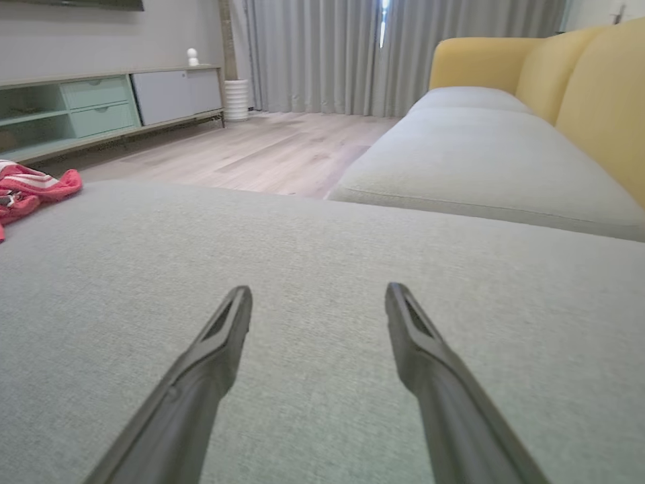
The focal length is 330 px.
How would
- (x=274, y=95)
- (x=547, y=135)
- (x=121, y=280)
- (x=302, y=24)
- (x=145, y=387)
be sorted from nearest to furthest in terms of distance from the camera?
(x=145, y=387) < (x=121, y=280) < (x=547, y=135) < (x=302, y=24) < (x=274, y=95)

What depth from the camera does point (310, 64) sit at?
3659 millimetres

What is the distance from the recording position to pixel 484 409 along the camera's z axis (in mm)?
63

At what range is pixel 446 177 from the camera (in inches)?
24.45

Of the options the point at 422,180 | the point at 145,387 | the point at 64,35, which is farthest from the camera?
the point at 64,35

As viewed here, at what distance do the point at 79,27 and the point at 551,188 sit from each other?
2780 mm

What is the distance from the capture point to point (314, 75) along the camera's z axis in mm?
3691

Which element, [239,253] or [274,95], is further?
[274,95]

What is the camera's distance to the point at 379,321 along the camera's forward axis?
0.232 meters

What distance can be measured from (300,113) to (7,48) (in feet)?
8.330

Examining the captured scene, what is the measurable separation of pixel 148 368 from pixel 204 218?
0.220 m

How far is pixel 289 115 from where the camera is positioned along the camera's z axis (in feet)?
11.902

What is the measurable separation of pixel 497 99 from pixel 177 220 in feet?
6.034

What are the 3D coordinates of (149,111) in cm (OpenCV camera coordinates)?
(-118.0, -88.5, 228.1)

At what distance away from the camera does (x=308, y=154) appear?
2.218 m

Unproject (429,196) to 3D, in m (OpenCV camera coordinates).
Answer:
(0.187, -0.078, 0.590)

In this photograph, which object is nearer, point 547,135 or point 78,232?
point 78,232

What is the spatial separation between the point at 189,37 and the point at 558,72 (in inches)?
112.39

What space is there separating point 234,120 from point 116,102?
56.19 inches

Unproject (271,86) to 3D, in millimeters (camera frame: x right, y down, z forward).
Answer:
(-580, -1764, 3886)

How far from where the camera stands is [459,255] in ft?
1.025

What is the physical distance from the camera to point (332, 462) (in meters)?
0.154

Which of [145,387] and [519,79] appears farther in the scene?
[519,79]
